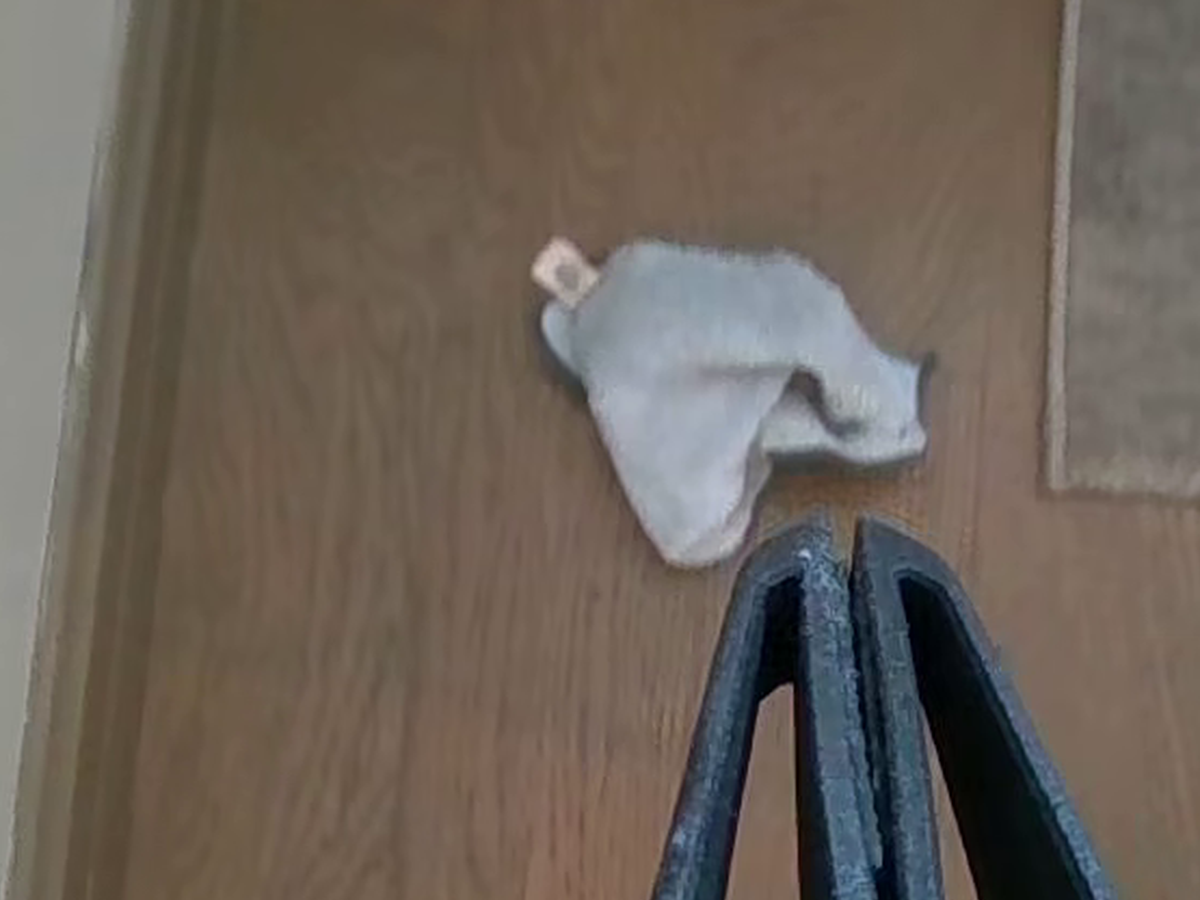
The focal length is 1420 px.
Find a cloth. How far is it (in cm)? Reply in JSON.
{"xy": [723, 381], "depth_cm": 60.0}
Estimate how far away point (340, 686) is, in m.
0.640
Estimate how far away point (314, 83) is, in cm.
65.9
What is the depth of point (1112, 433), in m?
0.650
